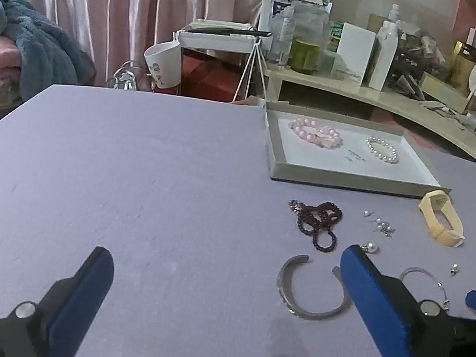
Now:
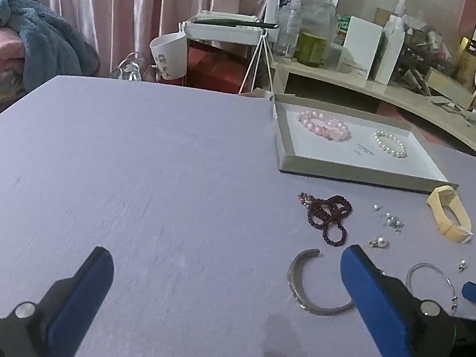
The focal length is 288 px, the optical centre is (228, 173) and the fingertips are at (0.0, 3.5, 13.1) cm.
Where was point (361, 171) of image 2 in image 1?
[353, 178]
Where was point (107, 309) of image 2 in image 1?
[102, 311]
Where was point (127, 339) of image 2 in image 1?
[121, 341]
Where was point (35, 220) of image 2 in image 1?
[33, 224]
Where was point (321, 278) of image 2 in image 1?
[312, 283]
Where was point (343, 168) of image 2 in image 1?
[334, 175]
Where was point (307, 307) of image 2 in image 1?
[296, 312]
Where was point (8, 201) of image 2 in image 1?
[6, 207]
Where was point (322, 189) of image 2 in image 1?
[312, 196]
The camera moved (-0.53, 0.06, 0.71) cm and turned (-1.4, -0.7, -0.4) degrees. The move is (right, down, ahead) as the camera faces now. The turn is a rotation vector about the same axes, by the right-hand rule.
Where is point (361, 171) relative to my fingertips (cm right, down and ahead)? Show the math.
Same point in image 1: (353, 178)
Lens distortion: too large to triangulate
Depth by eye ≈ 33.4 cm
Right of the camera ≈ 16.8 cm
Down from the camera ≈ -0.2 cm
From the fingertips = (right, down, depth) − fingertips = (16.8, -0.2, 33.4) − (0.0, 3.5, 13.1) = (16.8, -3.7, 20.3) cm
Between the fingers? no
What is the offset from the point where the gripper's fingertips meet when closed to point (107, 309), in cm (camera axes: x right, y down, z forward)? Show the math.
Same point in image 1: (102, 311)
Lens distortion: too large to triangulate
Depth by eye ≈ 18.6 cm
Right of the camera ≈ -9.1 cm
Down from the camera ≈ 10.3 cm
From the fingertips = (right, down, depth) − fingertips = (-9.1, 10.3, 18.6) − (0.0, 3.5, 13.1) = (-9.1, 6.8, 5.5) cm
Between the fingers? no
